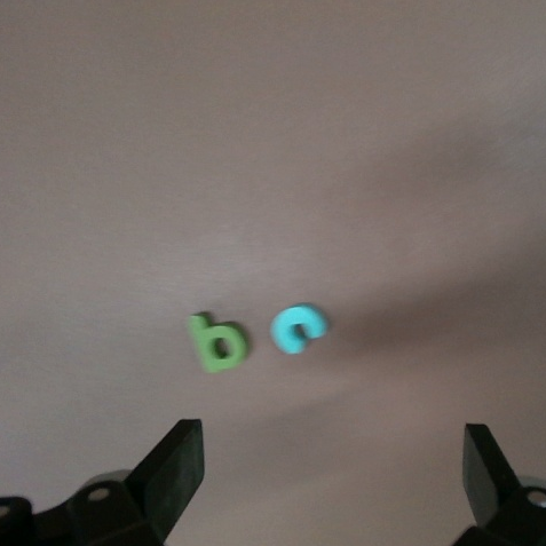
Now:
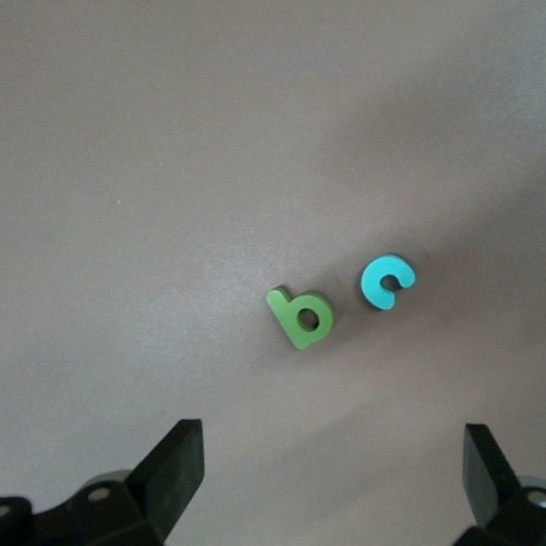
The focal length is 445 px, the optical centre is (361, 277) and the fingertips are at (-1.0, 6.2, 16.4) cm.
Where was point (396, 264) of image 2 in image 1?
[310, 315]
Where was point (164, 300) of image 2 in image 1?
[96, 302]
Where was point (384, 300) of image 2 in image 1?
[292, 345]
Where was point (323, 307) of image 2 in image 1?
[237, 339]
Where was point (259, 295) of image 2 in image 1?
[183, 316]
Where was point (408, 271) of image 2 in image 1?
[320, 323]
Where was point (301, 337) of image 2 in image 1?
[212, 362]
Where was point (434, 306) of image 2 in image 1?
[348, 351]
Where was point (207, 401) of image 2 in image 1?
[124, 401]
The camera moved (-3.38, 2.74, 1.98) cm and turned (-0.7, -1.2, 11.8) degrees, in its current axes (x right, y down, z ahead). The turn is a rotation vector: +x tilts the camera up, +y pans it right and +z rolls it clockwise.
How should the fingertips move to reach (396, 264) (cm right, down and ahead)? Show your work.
Same point in image 1: (310, 315)
Lens distortion: small
With the camera's turn undone = (310, 315) rotated by (0.7, 1.2, -11.8) degrees = (328, 318)
Parallax in x = 328 - 396 = -68 px
Pixels from centre = 328 - 361 = -33 px
Depth = (focal length * move right - pixels from centre * move ahead) / parallax = (445 * (-3.38) - (-33) * 1.98) / (-68) = (-1504.1 - (-65.34)) / (-68) = -1438.76 / (-68) = 21.2 cm
Right of the camera = (x - centre x) * depth / focal length = (396 - 361) * 21.2 / 445 = 1.7 cm
Down from the camera = (y - centre y) * depth / focal length = (264 - 277) * 21.2 / 445 = -0.6 cm
Offset = (right, down, depth) - fingertips = (1.7, -0.6, 21.2) - (-1.0, 6.2, 16.4) = (2.7, -6.8, 4.8) cm
Between the fingers? no
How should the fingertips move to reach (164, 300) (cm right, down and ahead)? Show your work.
Same point in image 1: (96, 302)
Lens distortion: small
With the camera's turn undone = (96, 302) rotated by (0.7, 1.2, -11.8) degrees = (119, 348)
Parallax in y = 348 - 300 = 48 px
Pixels from centre = 348 - 277 = 71 px
Depth = (focal length * move down - pixels from centre * move ahead) / parallax = (445 * 2.74 - 71 * 1.98) / 48 = (1219.3 - 140.58) / 48 = 1078.72 / 48 = 22.5 cm
Right of the camera = (x - centre x) * depth / focal length = (164 - 361) * 22.5 / 445 = -10.0 cm
Down from the camera = (y - centre y) * depth / focal length = (300 - 277) * 22.5 / 445 = 1.2 cm
Offset = (right, down, depth) - fingertips = (-10.0, 1.2, 22.5) - (-1.0, 6.2, 16.4) = (-9.0, -5.0, 6.1) cm
Between the fingers? no
